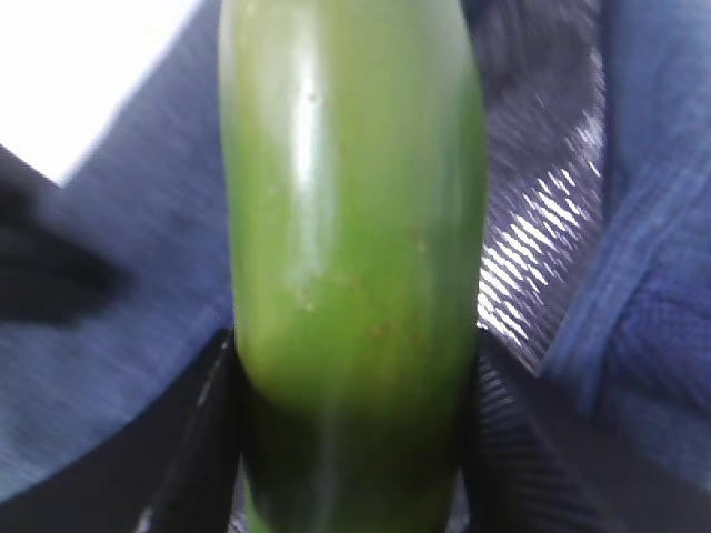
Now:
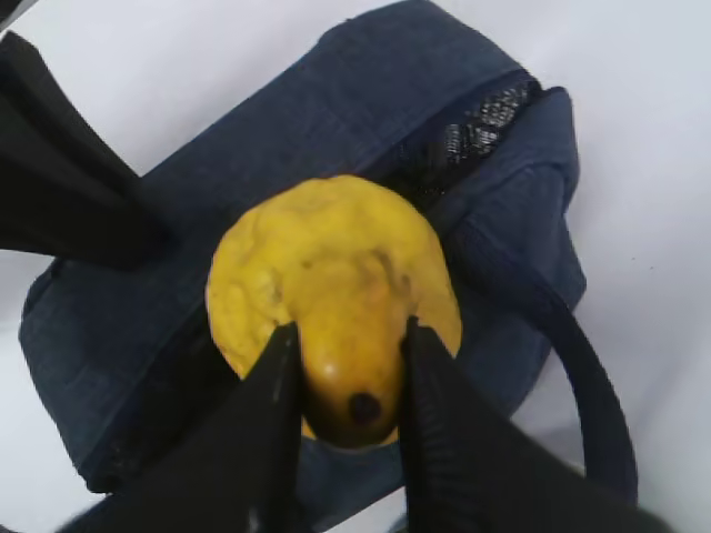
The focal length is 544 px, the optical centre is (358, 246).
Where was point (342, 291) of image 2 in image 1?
moved
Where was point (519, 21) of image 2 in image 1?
out of view
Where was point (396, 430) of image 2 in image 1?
on the gripper
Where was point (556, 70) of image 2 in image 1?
out of view
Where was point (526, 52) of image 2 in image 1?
out of view
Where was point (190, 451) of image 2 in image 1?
on the gripper
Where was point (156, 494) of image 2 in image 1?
on the gripper
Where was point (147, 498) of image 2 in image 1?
on the gripper
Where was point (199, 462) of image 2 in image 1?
on the gripper
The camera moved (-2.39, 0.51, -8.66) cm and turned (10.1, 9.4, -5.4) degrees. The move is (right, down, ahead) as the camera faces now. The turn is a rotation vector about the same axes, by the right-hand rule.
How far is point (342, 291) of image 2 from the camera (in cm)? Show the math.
Same point in image 1: it moved, so can't triangulate
Depth ≈ 10.9 cm
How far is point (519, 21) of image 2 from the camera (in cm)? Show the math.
Same point in image 1: out of view, so can't triangulate
Depth ≈ 42.7 cm
